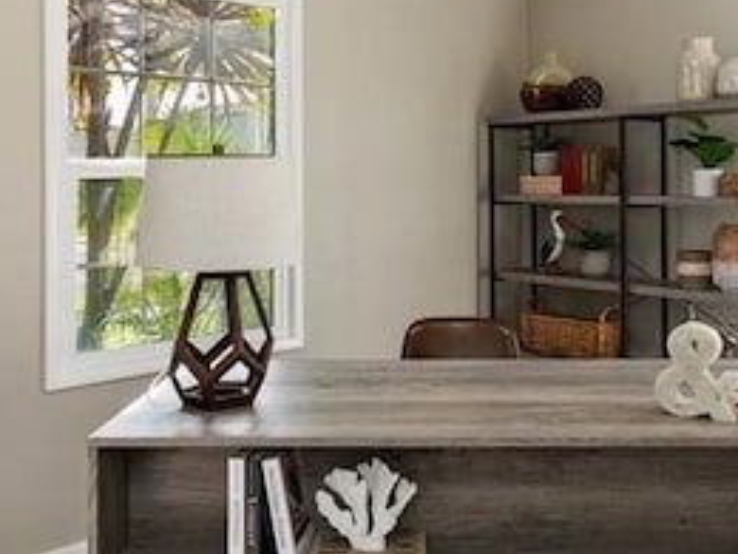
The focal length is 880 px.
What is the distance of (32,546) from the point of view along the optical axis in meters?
3.09

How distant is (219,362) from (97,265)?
1.34 metres

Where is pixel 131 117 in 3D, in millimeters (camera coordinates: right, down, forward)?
(-867, -595, 3293)

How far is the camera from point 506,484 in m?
2.06

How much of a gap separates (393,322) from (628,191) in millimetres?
1251

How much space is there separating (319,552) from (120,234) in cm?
173

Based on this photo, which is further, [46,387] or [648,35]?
[648,35]

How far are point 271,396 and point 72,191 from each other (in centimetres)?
136

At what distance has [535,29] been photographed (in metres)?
4.50

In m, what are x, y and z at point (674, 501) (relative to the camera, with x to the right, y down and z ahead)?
(0.69, 0.50, 2.00)

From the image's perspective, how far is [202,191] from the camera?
1.94 m

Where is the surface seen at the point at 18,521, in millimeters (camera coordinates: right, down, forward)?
(-1139, 789, 3060)

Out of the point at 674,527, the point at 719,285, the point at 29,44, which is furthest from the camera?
the point at 719,285

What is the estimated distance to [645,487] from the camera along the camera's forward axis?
2.01 metres

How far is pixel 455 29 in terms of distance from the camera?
4.23m

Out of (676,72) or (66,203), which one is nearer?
(66,203)

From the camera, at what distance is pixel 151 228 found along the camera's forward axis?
6.46ft

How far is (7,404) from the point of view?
9.84ft

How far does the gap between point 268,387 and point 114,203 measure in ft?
4.33

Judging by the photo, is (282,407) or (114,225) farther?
(114,225)

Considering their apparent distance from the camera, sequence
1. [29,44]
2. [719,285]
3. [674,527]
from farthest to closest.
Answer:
[719,285] > [29,44] > [674,527]

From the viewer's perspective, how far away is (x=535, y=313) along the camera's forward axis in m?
4.22

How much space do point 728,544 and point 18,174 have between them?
2372mm
